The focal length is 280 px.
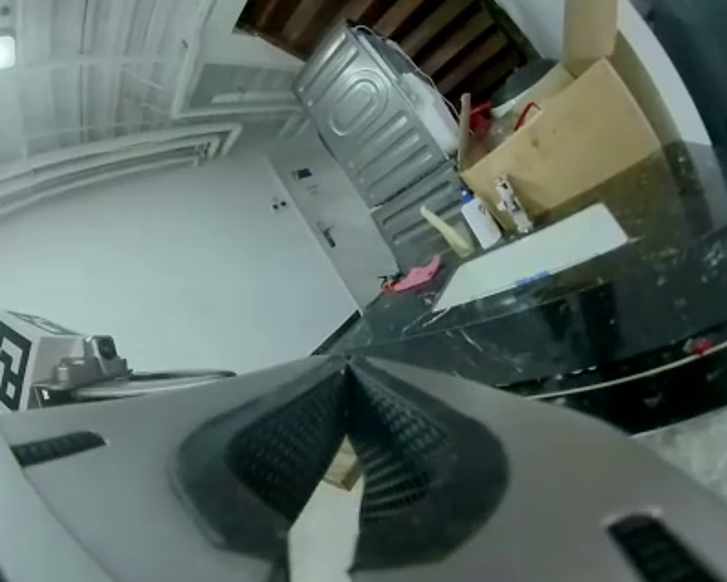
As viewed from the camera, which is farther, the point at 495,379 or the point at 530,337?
the point at 495,379

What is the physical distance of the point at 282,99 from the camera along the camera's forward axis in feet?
7.026

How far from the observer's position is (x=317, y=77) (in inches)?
41.99

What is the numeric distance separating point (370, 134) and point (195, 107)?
5.179 feet

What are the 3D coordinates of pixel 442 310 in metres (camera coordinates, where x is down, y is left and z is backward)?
(0.045, -0.173, -0.610)

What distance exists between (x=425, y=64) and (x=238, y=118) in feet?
5.847

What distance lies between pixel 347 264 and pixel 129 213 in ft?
7.207

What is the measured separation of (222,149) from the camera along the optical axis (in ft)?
7.280

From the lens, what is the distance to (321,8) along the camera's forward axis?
3.877 ft

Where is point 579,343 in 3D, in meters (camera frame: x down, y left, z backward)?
(0.096, -0.336, -0.386)

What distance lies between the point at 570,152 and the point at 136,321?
2.449 meters

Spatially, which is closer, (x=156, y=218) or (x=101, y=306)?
(x=101, y=306)

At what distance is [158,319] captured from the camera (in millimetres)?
1725

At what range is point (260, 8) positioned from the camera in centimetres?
112.4

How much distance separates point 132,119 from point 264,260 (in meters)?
1.689

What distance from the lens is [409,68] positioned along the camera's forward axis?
3.584ft

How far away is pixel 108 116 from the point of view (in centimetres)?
130.3

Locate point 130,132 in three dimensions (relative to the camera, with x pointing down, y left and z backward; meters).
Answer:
(-1.230, 1.978, -1.605)

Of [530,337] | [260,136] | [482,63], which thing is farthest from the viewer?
[260,136]

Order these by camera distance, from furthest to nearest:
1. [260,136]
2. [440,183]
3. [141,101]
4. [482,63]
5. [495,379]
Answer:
[260,136] > [482,63] > [141,101] > [440,183] > [495,379]

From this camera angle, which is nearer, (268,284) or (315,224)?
(268,284)

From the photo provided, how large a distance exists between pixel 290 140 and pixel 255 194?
3.506 ft

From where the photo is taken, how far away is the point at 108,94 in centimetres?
113.7
